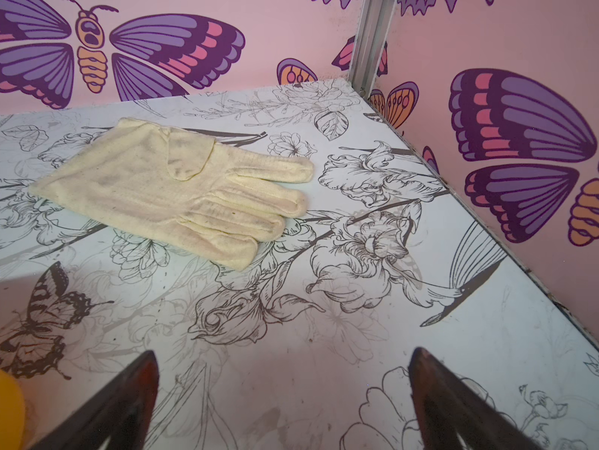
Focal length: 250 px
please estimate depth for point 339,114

356 millimetres.

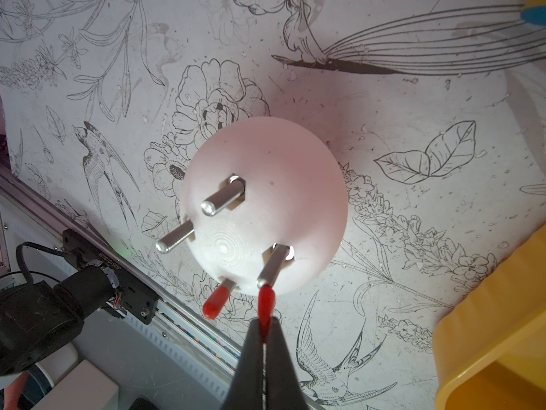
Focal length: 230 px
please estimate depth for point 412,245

209 millimetres.

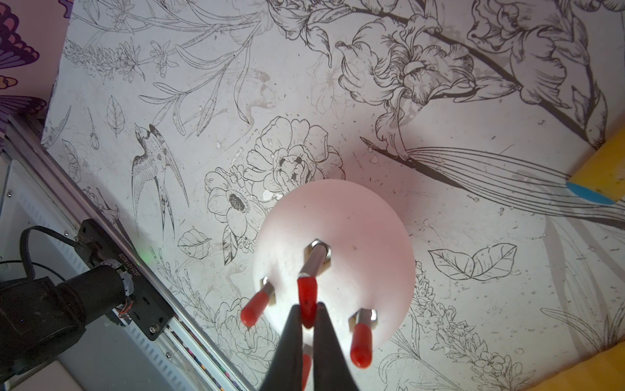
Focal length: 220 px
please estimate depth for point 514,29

162 millimetres.

